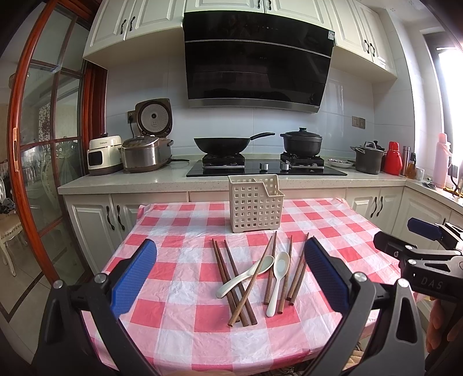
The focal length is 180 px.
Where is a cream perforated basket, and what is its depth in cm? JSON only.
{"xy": [256, 197], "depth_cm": 47.0}
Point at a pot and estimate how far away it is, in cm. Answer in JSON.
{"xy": [301, 143], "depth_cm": 88.6}
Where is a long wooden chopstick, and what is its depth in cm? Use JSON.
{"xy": [251, 315], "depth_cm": 23.7}
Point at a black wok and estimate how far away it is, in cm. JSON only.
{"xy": [220, 146], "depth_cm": 86.7}
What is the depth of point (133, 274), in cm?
8.0
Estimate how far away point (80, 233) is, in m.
0.753
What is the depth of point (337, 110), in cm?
118.9
